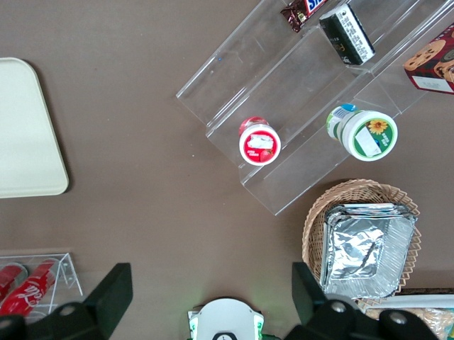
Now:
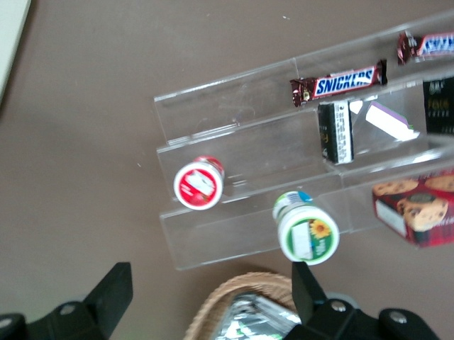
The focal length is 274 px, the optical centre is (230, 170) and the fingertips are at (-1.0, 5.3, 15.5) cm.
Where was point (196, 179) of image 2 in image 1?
[256, 141]
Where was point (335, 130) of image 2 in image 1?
[348, 36]
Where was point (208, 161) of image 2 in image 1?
[254, 122]
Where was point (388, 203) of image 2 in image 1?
[425, 72]
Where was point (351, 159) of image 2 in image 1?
[373, 52]
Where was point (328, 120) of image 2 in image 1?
[337, 30]
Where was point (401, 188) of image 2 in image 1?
[432, 53]
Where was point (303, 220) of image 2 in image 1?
[361, 127]
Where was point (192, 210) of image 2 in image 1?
[263, 166]
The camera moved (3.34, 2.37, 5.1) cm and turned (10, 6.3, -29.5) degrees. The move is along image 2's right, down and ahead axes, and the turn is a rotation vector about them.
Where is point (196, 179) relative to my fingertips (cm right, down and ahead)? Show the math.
In image 1: (256, 141)
Lens distortion: small
Without the rotation = (256, 141) rotated by (-10, -6.3, 29.5) degrees = (226, 196)
Disparity in x = 226 − 196 = 30 px
Pixels from centre = 226 − 230 = -4 px
Depth = (focal length × move right − pixels from centre × move ahead) ÷ disparity = (274 × 3.34 − (-4) × 5.1) ÷ 30 = (915.16 − (-20.4)) ÷ 30 = 935.56 ÷ 30 = 31.2 cm
Right of the camera = (x − centre x) × depth ÷ focal length = (196 − 230) × 31.2 ÷ 274 = -3.9 cm
Down from the camera = (y − centre y) × depth ÷ focal length = (179 − 170) × 31.2 ÷ 274 = 1.0 cm
Offset = (right, down, depth) − fingertips = (-3.9, 1.0, 31.2) − (-1.0, 5.3, 15.5) = (-2.9, -4.3, 15.7) cm
Would closing now pinch that exact spot? no
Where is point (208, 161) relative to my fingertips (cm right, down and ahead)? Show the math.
In image 1: (254, 122)
Lens distortion: small
Without the rotation = (254, 122) rotated by (-10, -6.3, 29.5) degrees = (233, 179)
Disparity in x = 233 − 208 = 25 px
Pixels from centre = 233 − 230 = 3 px
Depth = (focal length × move right − pixels from centre × move ahead) ÷ disparity = (274 × 3.34 − 3 × 5.1) ÷ 25 = (915.16 − 15.3) ÷ 25 = 899.86 ÷ 25 = 36.0 cm
Right of the camera = (x − centre x) × depth ÷ focal length = (208 − 230) × 36.0 ÷ 274 = -2.9 cm
Down from the camera = (y − centre y) × depth ÷ focal length = (161 − 170) × 36.0 ÷ 274 = -1.2 cm
Offset = (right, down, depth) − fingertips = (-2.9, -1.2, 36.0) − (-1.0, 5.3, 15.5) = (-1.9, -6.5, 20.5) cm
Would closing now pinch that exact spot? no
